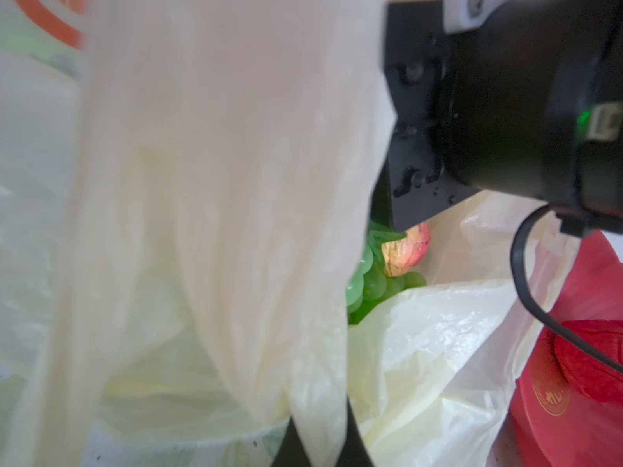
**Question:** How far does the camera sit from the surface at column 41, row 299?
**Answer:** 121 millimeters

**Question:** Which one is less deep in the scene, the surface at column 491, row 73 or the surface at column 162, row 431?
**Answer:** the surface at column 491, row 73

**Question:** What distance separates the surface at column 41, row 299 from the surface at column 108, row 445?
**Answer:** 66 millimeters

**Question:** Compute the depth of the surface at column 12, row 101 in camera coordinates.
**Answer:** 132 millimeters

